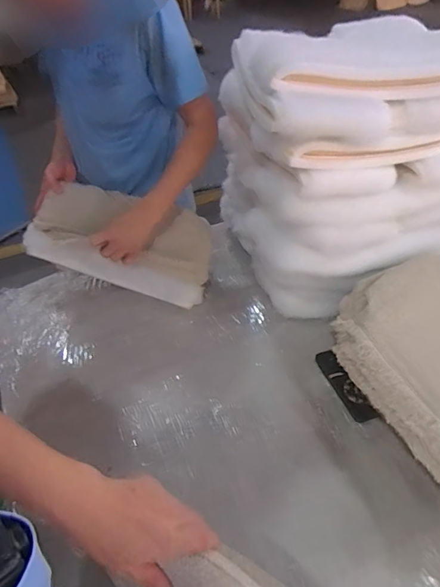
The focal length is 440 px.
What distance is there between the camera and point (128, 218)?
36.80 inches

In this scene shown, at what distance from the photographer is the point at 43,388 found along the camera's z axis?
0.892m

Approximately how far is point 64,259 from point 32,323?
0.168m

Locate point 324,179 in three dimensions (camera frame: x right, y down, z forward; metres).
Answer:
(0.180, -0.196, 0.748)

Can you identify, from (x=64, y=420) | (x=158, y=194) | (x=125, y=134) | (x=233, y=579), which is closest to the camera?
(x=233, y=579)

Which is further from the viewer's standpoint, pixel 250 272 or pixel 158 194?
pixel 250 272

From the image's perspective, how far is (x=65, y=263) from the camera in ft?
3.468

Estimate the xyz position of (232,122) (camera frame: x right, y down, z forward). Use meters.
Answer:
(0.030, -0.394, 1.005)

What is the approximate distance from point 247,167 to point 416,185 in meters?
0.340

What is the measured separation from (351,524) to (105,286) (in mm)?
750

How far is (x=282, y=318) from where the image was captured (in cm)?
98.4

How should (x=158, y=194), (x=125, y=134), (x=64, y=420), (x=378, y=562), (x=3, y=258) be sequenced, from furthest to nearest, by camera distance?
(x=3, y=258), (x=125, y=134), (x=158, y=194), (x=64, y=420), (x=378, y=562)

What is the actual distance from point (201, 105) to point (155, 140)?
0.153 m

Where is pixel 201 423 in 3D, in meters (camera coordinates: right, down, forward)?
(-0.034, 0.241, 0.811)

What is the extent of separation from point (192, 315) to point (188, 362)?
139mm

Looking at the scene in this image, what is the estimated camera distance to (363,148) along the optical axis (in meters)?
0.736

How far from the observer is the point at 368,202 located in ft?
2.597

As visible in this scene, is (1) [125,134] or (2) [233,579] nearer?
(2) [233,579]

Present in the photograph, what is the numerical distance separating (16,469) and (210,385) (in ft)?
1.567

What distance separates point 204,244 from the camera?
1.010 m

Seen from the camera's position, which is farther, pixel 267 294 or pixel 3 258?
pixel 3 258

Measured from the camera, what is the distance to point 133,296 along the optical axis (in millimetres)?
1064

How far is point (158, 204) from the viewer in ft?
3.082
